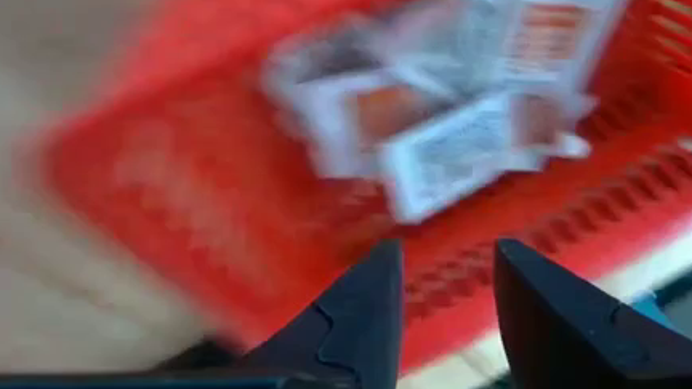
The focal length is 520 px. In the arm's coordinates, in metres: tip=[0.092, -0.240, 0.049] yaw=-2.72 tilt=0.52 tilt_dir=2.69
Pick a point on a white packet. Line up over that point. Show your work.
White packet: pixel (444, 159)
Spot straight below the gripper: (381, 129)
Offset right in the image ≈ 0.018 m
Offset up in the image ≈ -0.012 m
Image right, in the arm's axes = (cos(yaw), sin(yaw)) = (cos(-2.72), sin(-2.72)) = (-0.912, -0.409)
Image up, in the arm's axes = (-sin(yaw), cos(yaw)) = (0.409, -0.912)
Move = offset right * image right + offset up * image up = 0.018 * (-0.912, -0.409) + (-0.012) * (0.409, -0.912) = (-0.021, 0.004) m
Goal = tip + move = (0.092, -0.240) + (-0.021, 0.004) = (0.071, -0.236) m
Distance to move = sqrt((-0.021)^2 + 0.004^2) = 0.021 m
Lined up to begin with (within 0.02 m)? 0.021 >= 0.02, so no
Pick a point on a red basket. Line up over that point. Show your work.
Red basket: pixel (220, 160)
Spot straight below the gripper: (381, 129)
Offset right in the image ≈ -0.043 m
Offset up in the image ≈ -0.006 m
Image right, in the arm's axes = (cos(yaw), sin(yaw)) = (cos(-2.72), sin(-2.72)) = (-0.912, -0.409)
Image up, in the arm's axes = (-sin(yaw), cos(yaw)) = (0.409, -0.912)
Move = offset right * image right + offset up * image up = -0.043 * (-0.912, -0.409) + (-0.006) * (0.409, -0.912) = (0.037, 0.023) m
Goal = tip + move = (0.092, -0.240) + (0.037, 0.023) = (0.129, -0.217) m
Distance to move = sqrt(0.037^2 + 0.023^2) = 0.044 m
Lined up to begin with (within 0.02 m)? 0.044 >= 0.02, so no
